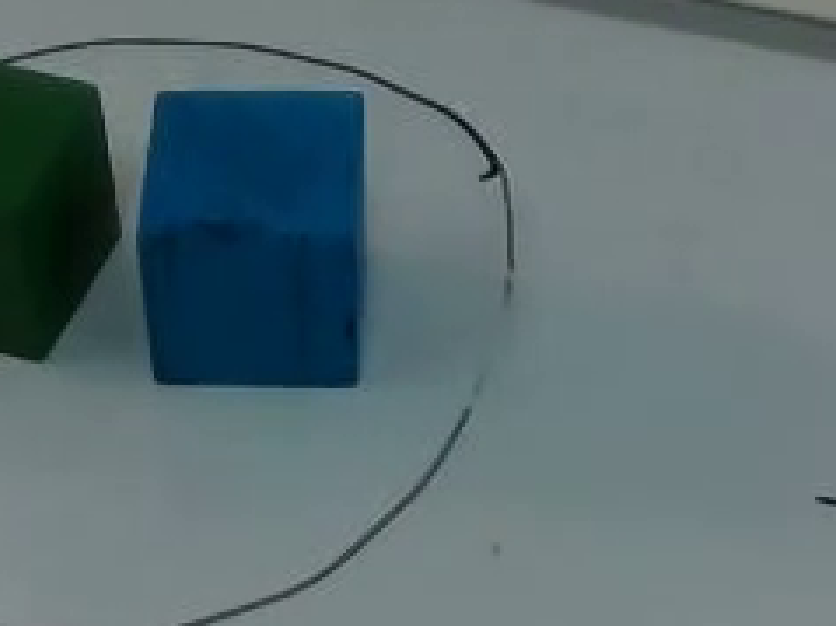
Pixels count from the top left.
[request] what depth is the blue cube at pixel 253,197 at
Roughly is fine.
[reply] 48 cm
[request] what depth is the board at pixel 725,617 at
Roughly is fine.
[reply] 47 cm
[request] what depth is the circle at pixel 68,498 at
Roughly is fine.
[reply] 49 cm
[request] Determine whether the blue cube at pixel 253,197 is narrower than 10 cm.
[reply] yes
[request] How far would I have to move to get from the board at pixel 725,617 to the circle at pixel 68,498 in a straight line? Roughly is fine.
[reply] 15 cm
